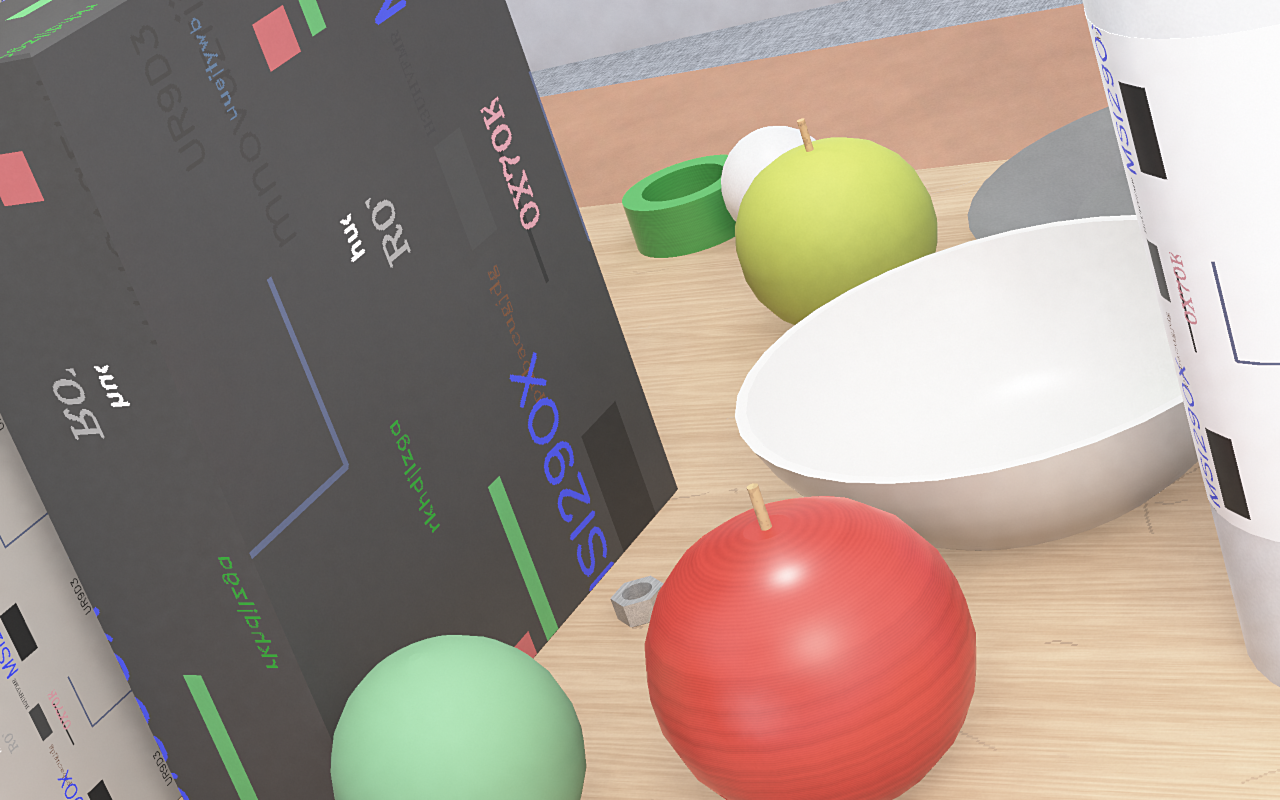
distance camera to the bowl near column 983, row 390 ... 66.1 cm.
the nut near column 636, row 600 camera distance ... 62.1 cm.
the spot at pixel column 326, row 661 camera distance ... 55.6 cm.
